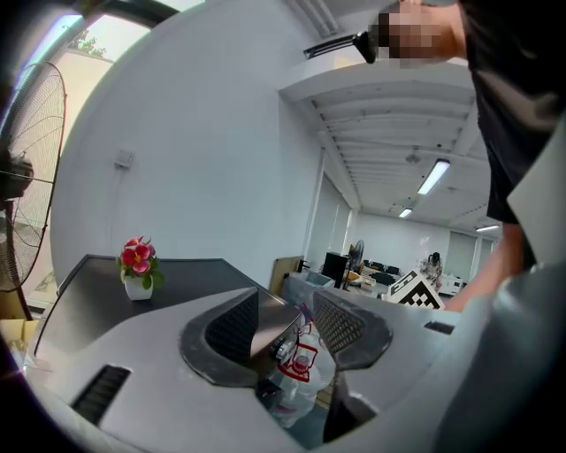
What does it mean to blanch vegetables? Boil briefly, then cool in ice water.
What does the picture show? A gripper's wide-angle view of a white-walled office, with a potted pink-red flower on a dark table, a fan to the left and a person standing at the right.
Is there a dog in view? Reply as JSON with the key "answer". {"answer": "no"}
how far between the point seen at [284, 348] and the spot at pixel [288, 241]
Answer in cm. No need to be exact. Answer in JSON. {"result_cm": 139}
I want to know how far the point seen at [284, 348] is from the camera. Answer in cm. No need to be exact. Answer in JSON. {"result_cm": 25}
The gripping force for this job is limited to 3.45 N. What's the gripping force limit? The gripping force limit is 3.45 N.
